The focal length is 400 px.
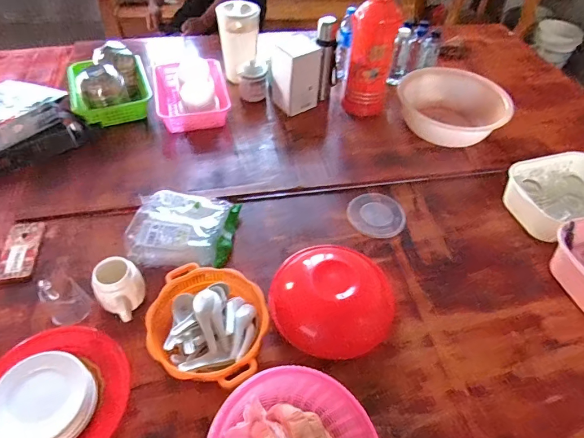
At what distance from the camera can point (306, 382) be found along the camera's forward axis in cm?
41.4

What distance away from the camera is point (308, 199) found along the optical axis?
1.07 metres

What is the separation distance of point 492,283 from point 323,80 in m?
0.77

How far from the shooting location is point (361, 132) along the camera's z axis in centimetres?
121.6

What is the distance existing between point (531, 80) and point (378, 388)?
48.22 inches

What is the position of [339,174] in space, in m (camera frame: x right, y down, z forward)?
(0.134, -0.124, 1.115)

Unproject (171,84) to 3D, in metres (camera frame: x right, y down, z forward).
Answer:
(-0.380, -0.421, 1.255)

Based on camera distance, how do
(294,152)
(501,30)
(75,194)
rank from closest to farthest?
(75,194)
(294,152)
(501,30)

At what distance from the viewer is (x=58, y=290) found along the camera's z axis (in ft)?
2.75

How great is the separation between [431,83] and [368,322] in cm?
83.9

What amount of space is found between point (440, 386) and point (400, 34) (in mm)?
1047

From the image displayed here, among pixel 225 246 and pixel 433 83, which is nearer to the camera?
pixel 225 246

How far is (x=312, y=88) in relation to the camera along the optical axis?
48.44 inches

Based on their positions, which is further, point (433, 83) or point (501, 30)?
point (501, 30)

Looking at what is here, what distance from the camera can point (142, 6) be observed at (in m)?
2.06

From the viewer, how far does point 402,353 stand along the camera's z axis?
0.78 meters

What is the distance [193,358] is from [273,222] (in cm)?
39.9

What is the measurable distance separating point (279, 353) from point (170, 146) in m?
0.67

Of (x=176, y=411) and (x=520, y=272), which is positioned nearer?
(x=176, y=411)

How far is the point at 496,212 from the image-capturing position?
103.2 centimetres

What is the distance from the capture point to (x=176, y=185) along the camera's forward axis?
104.9 cm

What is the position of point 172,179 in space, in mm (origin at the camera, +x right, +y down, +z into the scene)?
(-318, -104, 1062)

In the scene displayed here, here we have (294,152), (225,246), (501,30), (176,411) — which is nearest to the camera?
(176,411)
